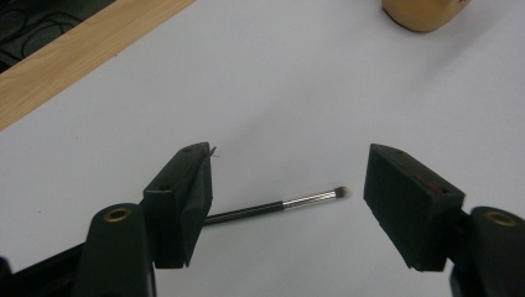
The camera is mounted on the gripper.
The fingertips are 4.0 in off the tabletop.
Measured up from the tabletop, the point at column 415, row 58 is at 0.0 in.
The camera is 8.3 in above the tabletop.
